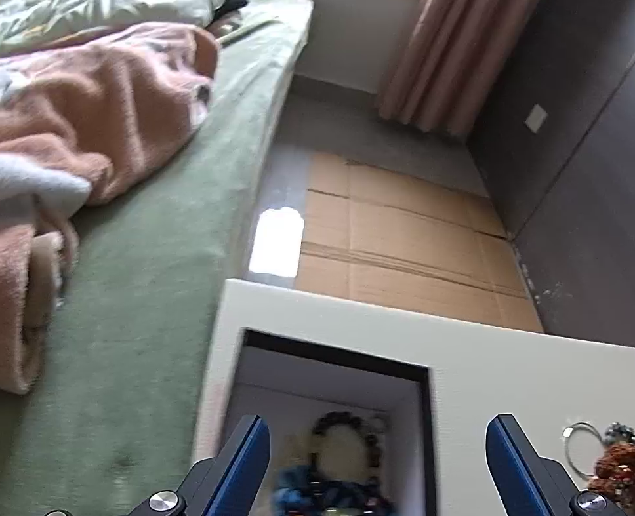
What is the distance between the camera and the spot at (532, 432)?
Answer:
25.3cm.
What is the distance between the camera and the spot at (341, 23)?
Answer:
142.4cm.
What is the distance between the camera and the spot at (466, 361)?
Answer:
29.0cm.
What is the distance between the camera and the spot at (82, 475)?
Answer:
17.2cm.
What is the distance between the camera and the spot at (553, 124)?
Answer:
108.8cm.
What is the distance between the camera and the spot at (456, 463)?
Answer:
22.7cm.
